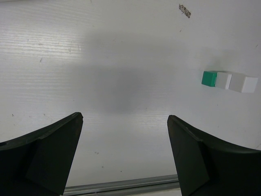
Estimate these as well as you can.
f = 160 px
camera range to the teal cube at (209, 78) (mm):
339
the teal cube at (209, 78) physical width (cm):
2.8
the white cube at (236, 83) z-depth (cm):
29.4
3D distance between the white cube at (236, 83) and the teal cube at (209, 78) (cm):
5.5
